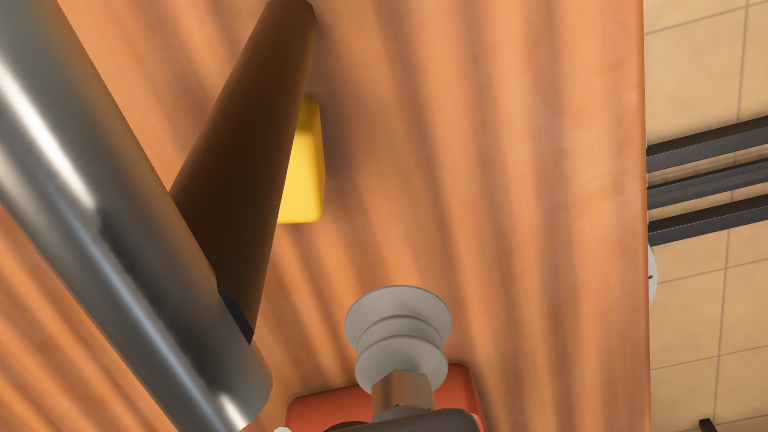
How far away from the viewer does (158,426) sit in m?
0.47

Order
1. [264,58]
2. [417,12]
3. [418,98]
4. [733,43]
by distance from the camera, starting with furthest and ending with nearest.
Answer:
[733,43] → [418,98] → [417,12] → [264,58]

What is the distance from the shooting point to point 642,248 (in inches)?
15.23

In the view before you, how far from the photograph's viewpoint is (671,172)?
4.012 ft

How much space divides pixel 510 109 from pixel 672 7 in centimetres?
89.0

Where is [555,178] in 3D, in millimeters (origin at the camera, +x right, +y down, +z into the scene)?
(106, -23, 353)

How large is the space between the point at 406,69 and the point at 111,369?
1.038 ft

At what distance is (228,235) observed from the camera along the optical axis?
119 mm

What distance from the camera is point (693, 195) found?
1.23 meters

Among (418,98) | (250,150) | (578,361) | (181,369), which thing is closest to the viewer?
(181,369)

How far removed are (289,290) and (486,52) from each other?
0.668 ft

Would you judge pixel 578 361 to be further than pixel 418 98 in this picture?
Yes

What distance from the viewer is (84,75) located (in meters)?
0.08

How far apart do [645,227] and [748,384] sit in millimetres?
1592

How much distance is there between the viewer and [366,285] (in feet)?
1.29

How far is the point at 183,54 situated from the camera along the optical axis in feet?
0.99

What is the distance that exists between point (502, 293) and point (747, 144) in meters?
1.00

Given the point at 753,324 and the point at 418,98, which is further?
the point at 753,324

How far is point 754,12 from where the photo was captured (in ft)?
3.41

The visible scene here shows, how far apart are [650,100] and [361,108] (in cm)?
98.4

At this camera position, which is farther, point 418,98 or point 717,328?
point 717,328

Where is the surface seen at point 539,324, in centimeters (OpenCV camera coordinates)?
(11.5, 8.0, 42.3)

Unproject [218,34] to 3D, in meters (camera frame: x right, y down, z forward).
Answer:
(-0.086, -0.094, 0.296)
